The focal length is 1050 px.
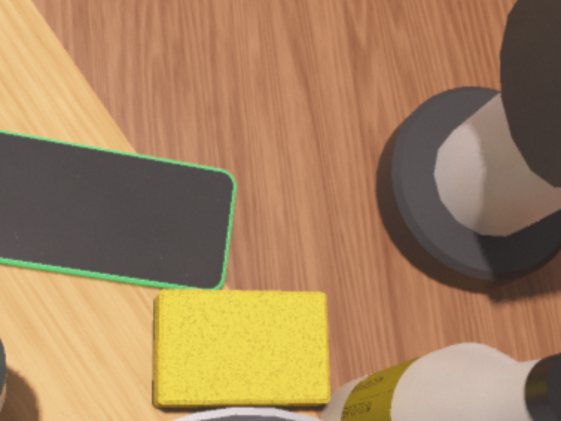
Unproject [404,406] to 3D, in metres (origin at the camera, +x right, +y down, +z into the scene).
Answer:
(0.053, 0.084, 0.453)

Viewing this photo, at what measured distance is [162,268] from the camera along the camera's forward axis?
56.9 centimetres

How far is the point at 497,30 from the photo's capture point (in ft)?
2.202

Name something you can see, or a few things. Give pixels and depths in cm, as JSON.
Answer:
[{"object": "bottle", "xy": [476, 411], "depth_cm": 41.4}, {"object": "phone", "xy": [90, 211], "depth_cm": 56.7}, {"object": "sponge", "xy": [240, 348], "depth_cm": 54.9}]

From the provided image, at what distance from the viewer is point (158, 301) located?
1.804ft

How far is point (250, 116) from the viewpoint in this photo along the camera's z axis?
2.013ft

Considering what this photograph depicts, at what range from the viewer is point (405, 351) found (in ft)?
1.968

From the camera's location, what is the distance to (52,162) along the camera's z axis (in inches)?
22.41

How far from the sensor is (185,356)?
541 mm

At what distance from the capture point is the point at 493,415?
1.322 feet
